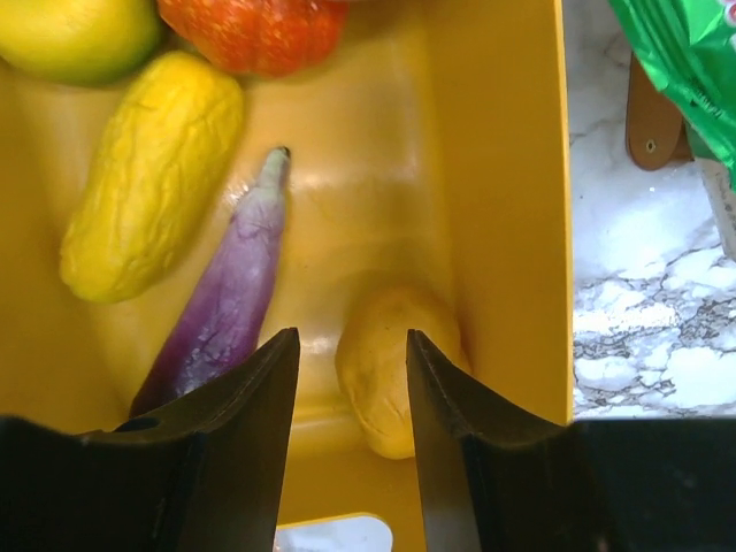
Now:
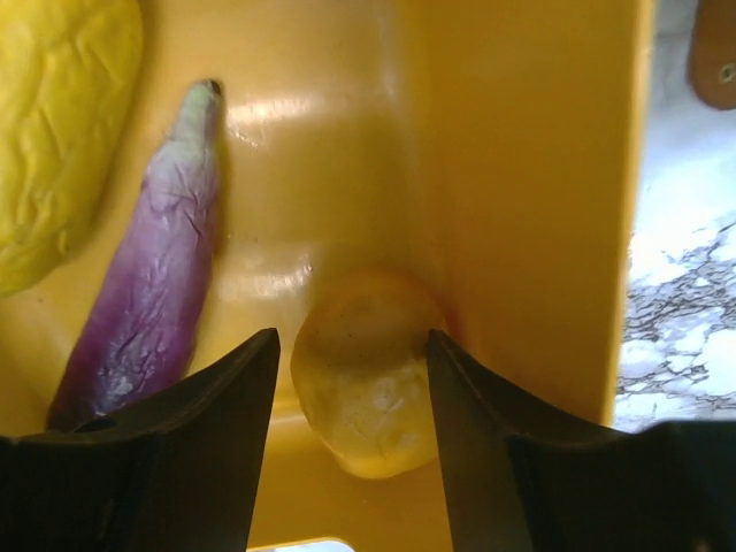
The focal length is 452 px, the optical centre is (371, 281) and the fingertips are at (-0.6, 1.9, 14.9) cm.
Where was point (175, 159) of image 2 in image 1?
[258, 200]
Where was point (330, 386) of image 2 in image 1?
[370, 368]
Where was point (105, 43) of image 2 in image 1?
[222, 120]
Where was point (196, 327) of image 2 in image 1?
[260, 328]
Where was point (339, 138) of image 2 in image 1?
[375, 191]
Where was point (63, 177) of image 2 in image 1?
[181, 210]
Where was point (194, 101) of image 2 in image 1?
[273, 161]
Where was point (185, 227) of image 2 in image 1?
[262, 249]
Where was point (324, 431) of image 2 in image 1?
[364, 409]
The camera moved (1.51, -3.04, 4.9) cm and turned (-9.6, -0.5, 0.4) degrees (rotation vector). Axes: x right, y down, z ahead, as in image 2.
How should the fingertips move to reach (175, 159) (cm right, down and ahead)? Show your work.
In image 1: (258, 200)
Lens distortion: small
With the camera's turn undone = (258, 200) rotated by (9.6, 0.5, -0.4) degrees = (256, 120)
Disparity in x = 256 - 175 = 81 px
Pixels from centre = 256 - 371 = -115 px
Depth = (focal length · move right - pixels from centre · move ahead) / disparity = (452 · 1.51 - (-115) · 4.9) / 81 = (682.52 - (-563.5)) / 81 = 1246.02 / 81 = 15.4 cm
Right of the camera = (x - centre x) · depth / focal length = (175 - 371) · 15.4 / 452 = -6.7 cm
Down from the camera = (y - centre y) · depth / focal length = (159 - 281) · 15.4 / 452 = -4.2 cm
From the fingertips = (right, down, depth) - fingertips = (-6.7, -4.2, 15.4) - (-0.6, 1.9, 14.9) = (-6.1, -6.1, 0.5) cm
Between the fingers? no
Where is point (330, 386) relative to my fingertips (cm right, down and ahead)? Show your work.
In image 1: (370, 368)
Lens distortion: small
With the camera's turn undone = (370, 368) rotated by (9.6, 0.5, -0.4) degrees = (374, 291)
Disparity in y = 291 - 386 = -95 px
Pixels from centre = 291 - 281 = 10 px
Depth = (focal length · move down - pixels from centre · move ahead) / disparity = (452 · (-3.04) - 10 · 4.9) / (-95) = (-1374.08 - 49) / (-95) = -1423.08 / (-95) = 15.0 cm
Right of the camera = (x - centre x) · depth / focal length = (330 - 371) · 15.0 / 452 = -1.4 cm
Down from the camera = (y - centre y) · depth / focal length = (386 - 281) · 15.0 / 452 = 3.5 cm
From the fingertips = (right, down, depth) - fingertips = (-1.4, 3.5, 15.0) - (-0.6, 1.9, 14.9) = (-0.8, 1.6, 0.1) cm
Between the fingers? maybe
